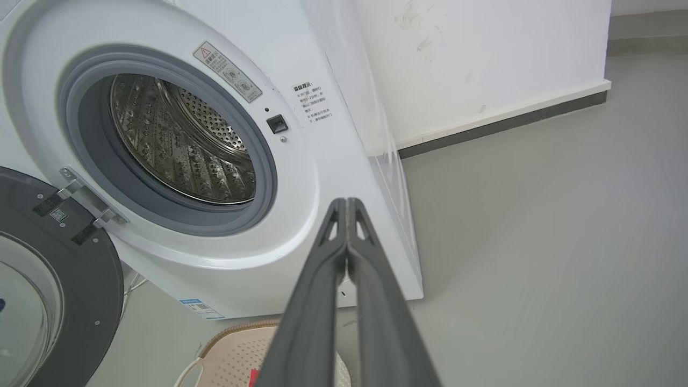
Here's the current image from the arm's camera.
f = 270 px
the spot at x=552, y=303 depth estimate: 48 centimetres
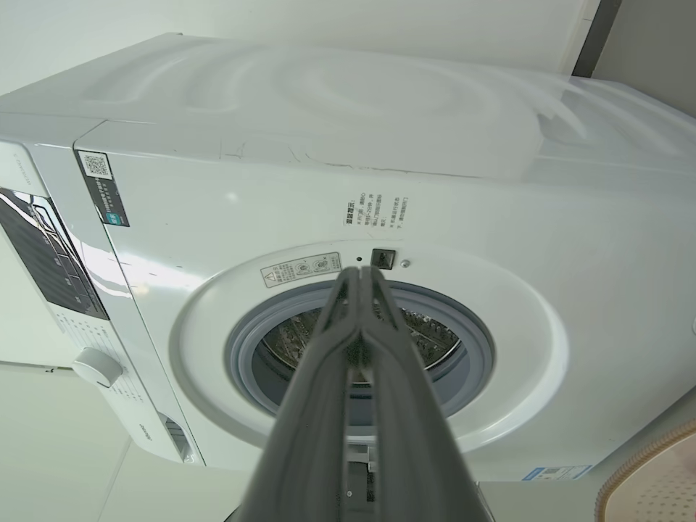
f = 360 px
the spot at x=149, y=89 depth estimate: 36 centimetres
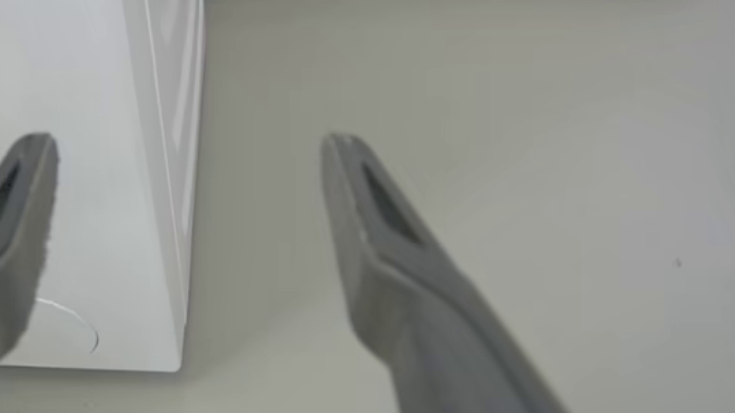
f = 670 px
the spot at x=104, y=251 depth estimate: 40 centimetres
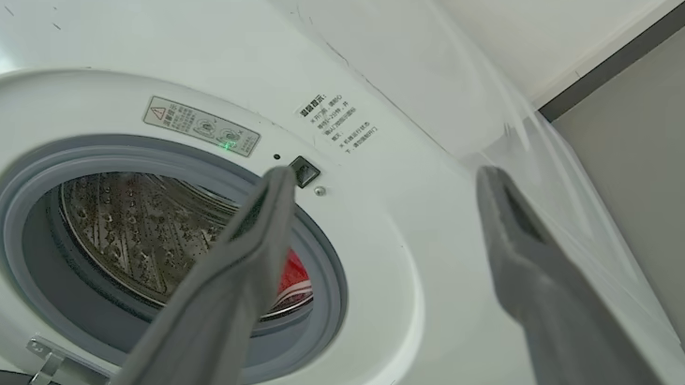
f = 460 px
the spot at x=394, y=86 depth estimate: 33 centimetres
